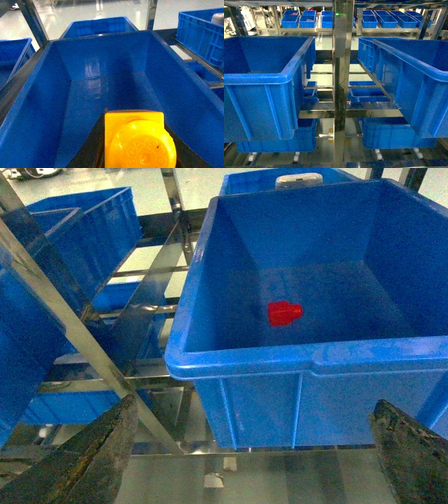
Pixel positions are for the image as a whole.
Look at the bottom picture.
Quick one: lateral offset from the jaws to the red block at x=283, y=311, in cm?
right 8.3 cm
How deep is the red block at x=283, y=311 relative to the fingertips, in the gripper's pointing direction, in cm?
38.6 cm
